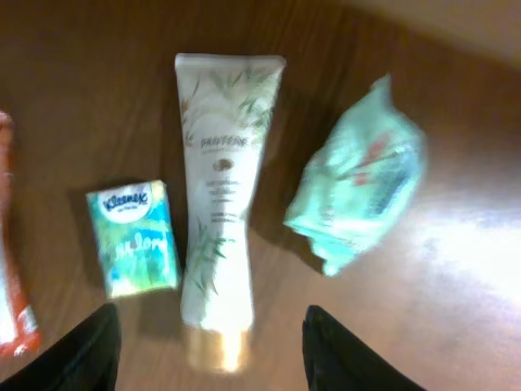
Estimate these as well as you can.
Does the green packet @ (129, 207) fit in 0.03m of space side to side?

No

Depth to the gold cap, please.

0.207m

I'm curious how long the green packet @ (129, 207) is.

0.068m

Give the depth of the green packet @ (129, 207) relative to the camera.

0.221m

